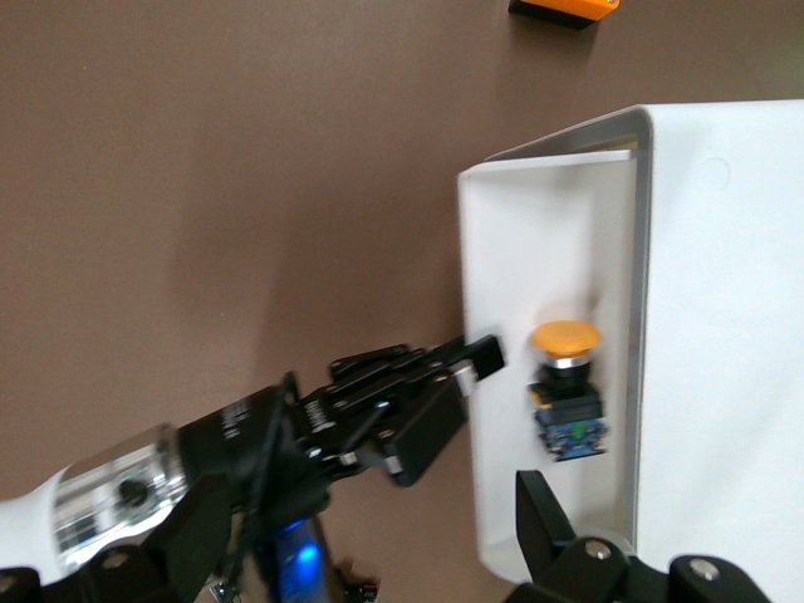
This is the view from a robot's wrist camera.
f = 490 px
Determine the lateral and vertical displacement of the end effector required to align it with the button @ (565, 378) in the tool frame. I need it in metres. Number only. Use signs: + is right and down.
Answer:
0.108, 0.000
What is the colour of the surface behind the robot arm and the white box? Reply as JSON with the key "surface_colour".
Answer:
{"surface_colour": "brown"}
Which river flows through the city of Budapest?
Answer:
The Danube
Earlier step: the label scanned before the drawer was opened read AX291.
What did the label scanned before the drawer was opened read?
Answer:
The scanned label read AX291.
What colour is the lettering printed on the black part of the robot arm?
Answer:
White
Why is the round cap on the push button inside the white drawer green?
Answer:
The round cap on that push button is orange, not green.
